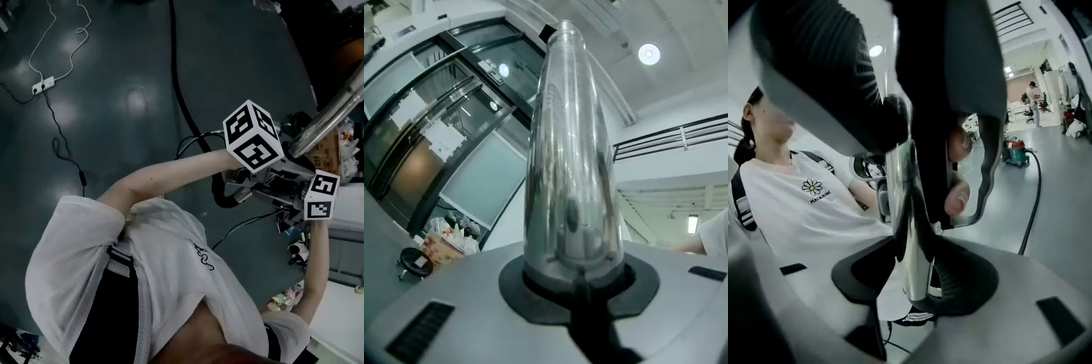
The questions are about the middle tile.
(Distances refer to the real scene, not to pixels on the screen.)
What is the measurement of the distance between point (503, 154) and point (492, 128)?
0.47 metres

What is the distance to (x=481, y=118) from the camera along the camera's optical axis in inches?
70.90

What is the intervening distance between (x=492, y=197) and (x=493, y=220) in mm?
356

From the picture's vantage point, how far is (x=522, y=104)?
2.01 metres

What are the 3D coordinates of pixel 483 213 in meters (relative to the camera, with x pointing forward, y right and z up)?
(1.820, -0.953, -0.481)

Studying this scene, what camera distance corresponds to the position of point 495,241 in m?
1.70

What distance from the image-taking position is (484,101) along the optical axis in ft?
5.92

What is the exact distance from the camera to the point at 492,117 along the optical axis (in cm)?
187.3

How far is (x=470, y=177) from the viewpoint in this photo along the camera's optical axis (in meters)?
1.77

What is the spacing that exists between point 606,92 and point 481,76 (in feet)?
10.91

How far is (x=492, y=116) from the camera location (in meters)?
1.88

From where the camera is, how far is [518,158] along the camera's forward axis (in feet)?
6.91

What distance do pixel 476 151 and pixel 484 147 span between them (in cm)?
12.7

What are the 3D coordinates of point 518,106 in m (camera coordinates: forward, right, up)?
(1.990, -0.541, 1.304)

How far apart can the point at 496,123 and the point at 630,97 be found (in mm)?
4038

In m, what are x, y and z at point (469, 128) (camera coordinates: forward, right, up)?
(1.726, -1.195, 0.793)

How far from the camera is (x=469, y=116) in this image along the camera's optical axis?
5.632ft

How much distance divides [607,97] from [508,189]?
3818 millimetres
